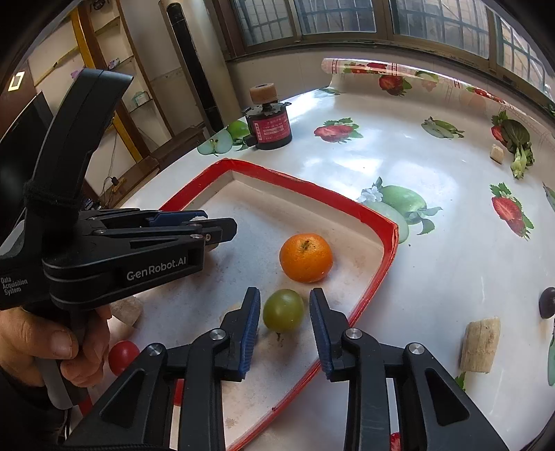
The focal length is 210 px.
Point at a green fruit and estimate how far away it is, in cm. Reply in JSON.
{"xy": [283, 309], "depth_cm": 11.4}
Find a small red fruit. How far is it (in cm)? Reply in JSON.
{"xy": [123, 357], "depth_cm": 10.9}
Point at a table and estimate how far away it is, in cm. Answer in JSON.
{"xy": [434, 271], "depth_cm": 13.3}
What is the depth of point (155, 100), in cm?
127.5
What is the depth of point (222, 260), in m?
0.177
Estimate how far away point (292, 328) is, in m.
0.118
